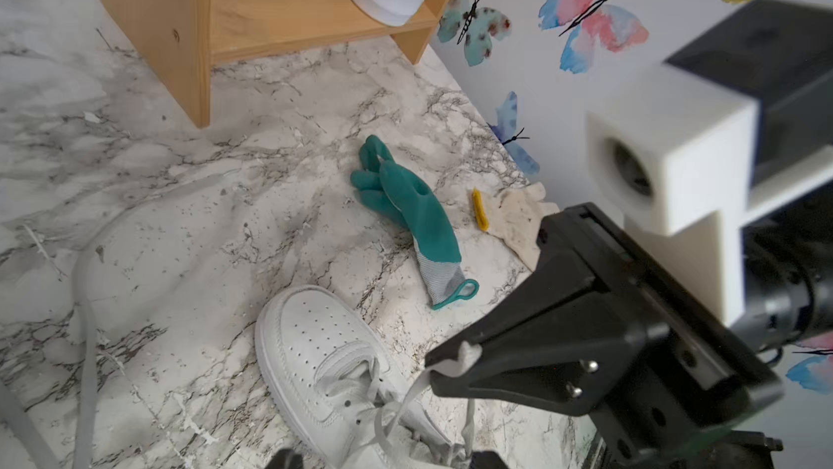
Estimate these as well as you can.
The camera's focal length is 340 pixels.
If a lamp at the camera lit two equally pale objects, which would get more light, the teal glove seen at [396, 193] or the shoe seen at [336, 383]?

the shoe

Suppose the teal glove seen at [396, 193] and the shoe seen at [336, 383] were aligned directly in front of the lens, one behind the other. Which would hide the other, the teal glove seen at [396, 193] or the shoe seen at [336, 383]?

the shoe

